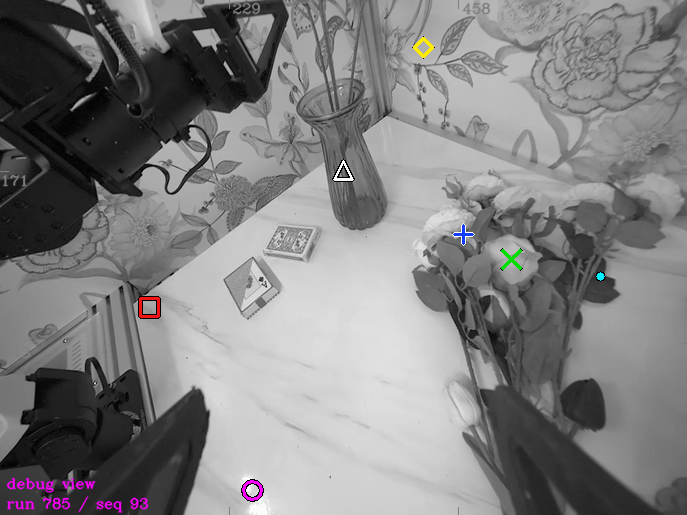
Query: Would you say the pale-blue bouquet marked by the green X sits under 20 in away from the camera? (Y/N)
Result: Y.
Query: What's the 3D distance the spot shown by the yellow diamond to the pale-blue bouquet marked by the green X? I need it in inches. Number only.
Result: 18.5
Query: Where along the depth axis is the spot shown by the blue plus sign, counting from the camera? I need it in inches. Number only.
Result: 14.9
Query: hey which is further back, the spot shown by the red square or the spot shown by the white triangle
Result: spot shown by the red square
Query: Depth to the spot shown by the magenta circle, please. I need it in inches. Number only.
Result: 13.7
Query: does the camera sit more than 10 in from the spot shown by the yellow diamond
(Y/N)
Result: Y.
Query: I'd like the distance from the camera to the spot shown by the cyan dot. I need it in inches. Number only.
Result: 14.2
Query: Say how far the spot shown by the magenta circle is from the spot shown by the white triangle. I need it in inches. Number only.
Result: 16.5
